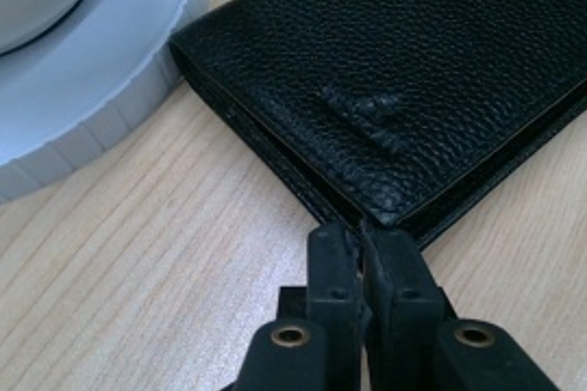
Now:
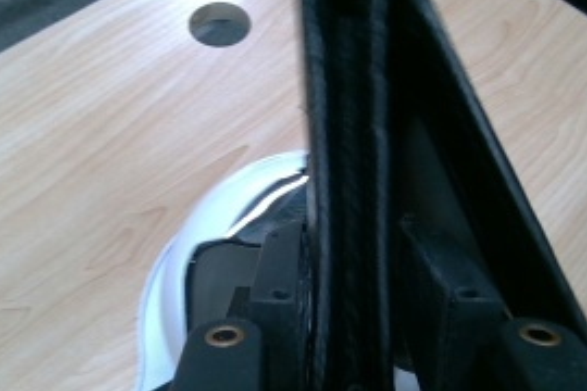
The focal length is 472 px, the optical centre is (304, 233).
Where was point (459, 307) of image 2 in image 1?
on the gripper
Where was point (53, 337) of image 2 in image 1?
out of view
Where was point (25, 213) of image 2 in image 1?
out of view
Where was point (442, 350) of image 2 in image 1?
on the gripper
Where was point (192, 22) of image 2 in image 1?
out of view
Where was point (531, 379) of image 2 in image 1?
on the gripper
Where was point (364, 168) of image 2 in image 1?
moved
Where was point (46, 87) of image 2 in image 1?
out of view
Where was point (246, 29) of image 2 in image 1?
out of view
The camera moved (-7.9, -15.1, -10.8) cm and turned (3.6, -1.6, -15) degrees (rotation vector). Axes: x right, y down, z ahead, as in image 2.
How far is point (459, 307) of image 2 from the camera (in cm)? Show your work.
In image 1: it moves with the camera, so can't triangulate
Depth by eye ≈ 7.4 cm
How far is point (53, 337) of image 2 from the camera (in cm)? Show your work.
In image 1: out of view, so can't triangulate
Depth by eye ≈ 26.9 cm
